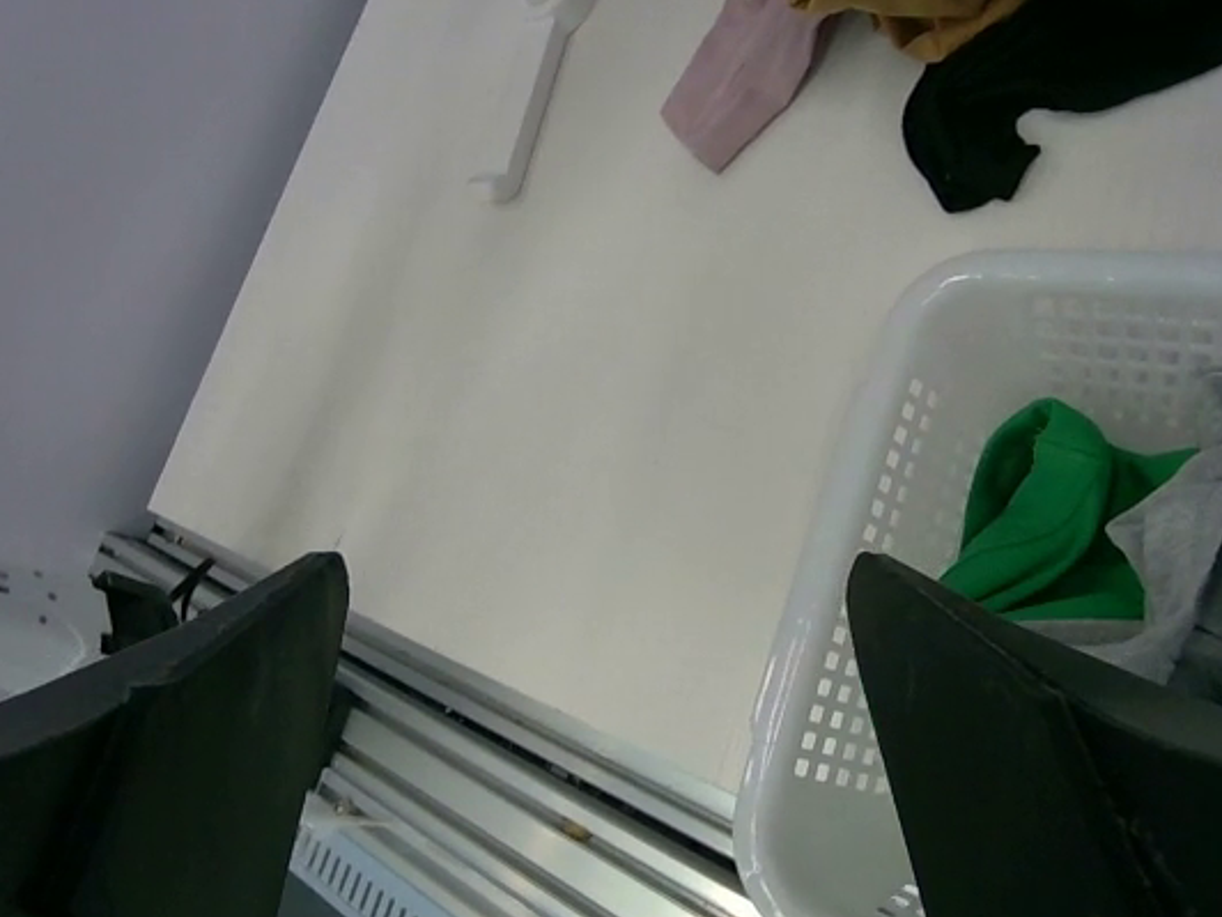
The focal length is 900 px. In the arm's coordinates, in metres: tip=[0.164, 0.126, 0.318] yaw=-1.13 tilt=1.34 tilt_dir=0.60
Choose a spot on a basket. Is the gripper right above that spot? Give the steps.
Basket: pixel (1115, 334)
Where the gripper would land: (1003, 733)
Gap right in the image ~ 0.081 m
Gap up in the image ~ 0.131 m
Image right, in the arm's axes = (cos(yaw), sin(yaw)) = (cos(-1.13), sin(-1.13)) = (0.427, -0.904)
Image up, in the arm's axes = (-sin(yaw), cos(yaw)) = (0.904, 0.427)
Move = gap right * image right + gap up * image up = 0.081 * (0.427, -0.904) + 0.131 * (0.904, 0.427) = (0.153, -0.017) m
Target = tip + move = (0.164, 0.126) + (0.153, -0.017) = (0.317, 0.109) m
Distance to move = sqrt(0.153**2 + (-0.017)**2) = 0.154 m
Lined up (within 0.02 m)? 0.154 >= 0.02, so no
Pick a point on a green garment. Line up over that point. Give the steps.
Green garment: pixel (1039, 557)
Where the gripper would land: (1003, 733)
Gap right in the image ~ 0.036 m
Gap up in the image ~ 0.057 m
Image right, in the arm's axes = (cos(yaw), sin(yaw)) = (cos(-1.13), sin(-1.13)) = (0.427, -0.904)
Image up, in the arm's axes = (-sin(yaw), cos(yaw)) = (0.904, 0.427)
Move = gap right * image right + gap up * image up = 0.036 * (0.427, -0.904) + 0.057 * (0.904, 0.427) = (0.067, -0.008) m
Target = tip + move = (0.164, 0.126) + (0.067, -0.008) = (0.231, 0.118) m
Distance to move = sqrt(0.067**2 + (-0.008)**2) = 0.067 m
Lined up before moving (within 0.02 m)? 0.067 >= 0.02, so no
